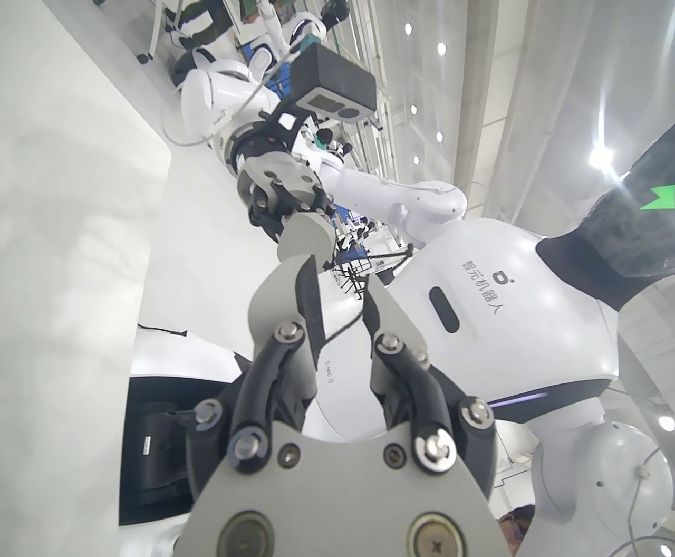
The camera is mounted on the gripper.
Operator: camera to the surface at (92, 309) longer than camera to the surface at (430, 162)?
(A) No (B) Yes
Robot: (A)
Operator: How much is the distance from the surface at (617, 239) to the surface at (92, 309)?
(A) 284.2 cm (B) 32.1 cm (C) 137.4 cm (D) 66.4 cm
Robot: (D)
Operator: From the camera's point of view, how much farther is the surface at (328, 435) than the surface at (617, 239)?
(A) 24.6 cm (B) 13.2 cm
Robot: (B)
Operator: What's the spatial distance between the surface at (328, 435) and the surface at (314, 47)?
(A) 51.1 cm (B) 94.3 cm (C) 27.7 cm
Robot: (A)
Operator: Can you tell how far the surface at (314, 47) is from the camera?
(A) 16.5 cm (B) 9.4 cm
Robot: (A)
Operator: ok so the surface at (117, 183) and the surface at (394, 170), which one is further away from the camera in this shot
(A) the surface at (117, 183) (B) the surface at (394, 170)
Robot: (B)
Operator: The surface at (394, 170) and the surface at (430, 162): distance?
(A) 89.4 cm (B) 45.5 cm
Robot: (A)
